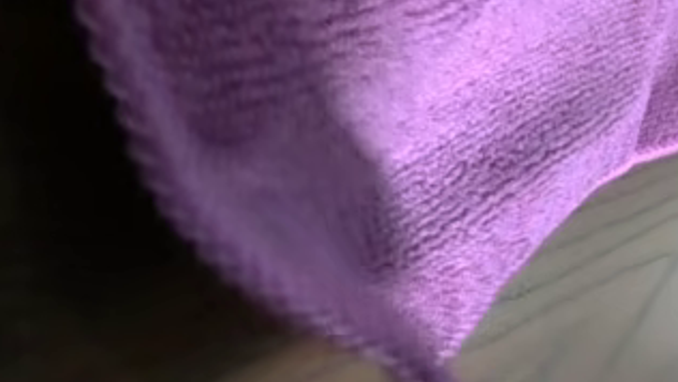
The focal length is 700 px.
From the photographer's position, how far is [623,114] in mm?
161

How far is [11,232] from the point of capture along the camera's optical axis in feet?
0.242

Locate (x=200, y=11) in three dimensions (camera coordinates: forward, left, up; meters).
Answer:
(0.078, 0.014, 0.019)

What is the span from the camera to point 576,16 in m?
0.137

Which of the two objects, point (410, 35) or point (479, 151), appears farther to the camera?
point (479, 151)

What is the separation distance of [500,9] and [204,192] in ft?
0.207

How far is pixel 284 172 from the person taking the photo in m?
0.093

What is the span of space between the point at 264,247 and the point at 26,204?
2.8 centimetres

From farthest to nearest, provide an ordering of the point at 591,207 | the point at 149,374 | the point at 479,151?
the point at 591,207 > the point at 479,151 > the point at 149,374

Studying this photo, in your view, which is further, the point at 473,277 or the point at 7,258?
the point at 473,277

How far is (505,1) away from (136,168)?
70 millimetres

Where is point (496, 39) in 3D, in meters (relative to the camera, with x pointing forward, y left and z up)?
(0.119, -0.028, 0.027)

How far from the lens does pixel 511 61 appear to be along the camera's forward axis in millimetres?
125

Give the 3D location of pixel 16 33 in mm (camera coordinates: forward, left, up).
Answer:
(69, 29, 14)

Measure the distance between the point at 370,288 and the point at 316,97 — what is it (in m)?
0.033

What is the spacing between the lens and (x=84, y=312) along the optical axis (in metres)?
0.082

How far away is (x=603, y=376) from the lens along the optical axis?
232 mm

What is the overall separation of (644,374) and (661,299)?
0.034 metres

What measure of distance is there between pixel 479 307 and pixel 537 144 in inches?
1.36

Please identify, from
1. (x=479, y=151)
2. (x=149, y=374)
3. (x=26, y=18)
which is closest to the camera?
(x=26, y=18)

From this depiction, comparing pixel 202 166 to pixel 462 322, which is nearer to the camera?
pixel 202 166

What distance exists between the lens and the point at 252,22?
8.3cm

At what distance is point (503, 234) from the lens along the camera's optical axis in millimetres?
133
